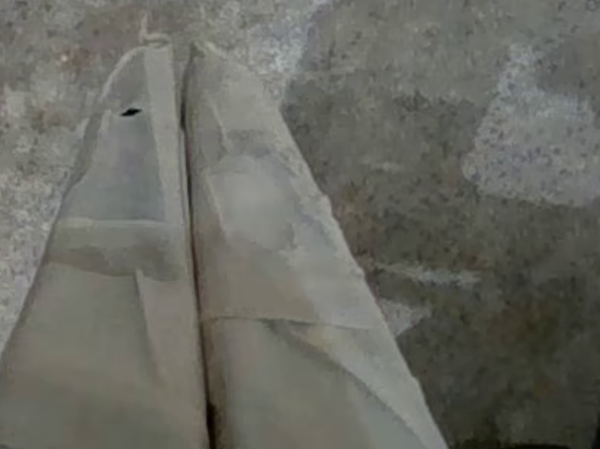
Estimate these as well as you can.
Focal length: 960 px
Q1. Depth of the point at (55, 119) from the viewer in cm?
A1. approximately 49.7 cm

Q2. the point at (56, 94) further than 30 cm from cam
Return a boolean.
A2. true

Q3. Give an estimate of the distance between the point at (534, 146) and the point at (56, 94). (Unit: cm)
A3. approximately 25.9 cm

